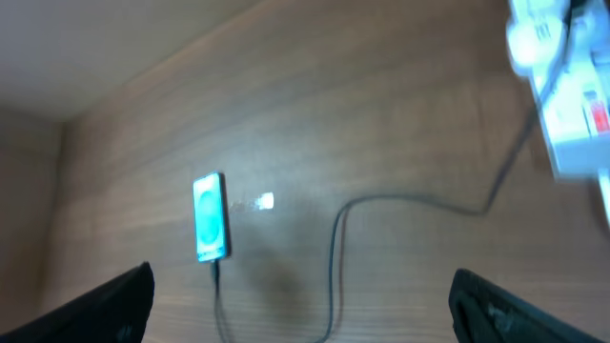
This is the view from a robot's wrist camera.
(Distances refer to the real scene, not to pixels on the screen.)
Euclidean the spot at column 433, row 260–the spot at column 376, row 232: 70 millimeters.
Euclidean the spot at column 207, row 211–the spot at column 150, row 167: 222 millimeters.
Euclidean the spot at column 67, row 178–the spot at column 498, row 93: 1037 millimeters.
camera depth of the spot at column 433, row 260: 338 millimeters.
the spot at column 376, row 232 distance from lens: 377 millimeters.
how much farther the spot at column 207, row 211 is than the spot at column 498, row 93: 196 millimeters.
farther from camera (the spot at column 150, row 167 vs the spot at column 67, row 178): The spot at column 67, row 178.
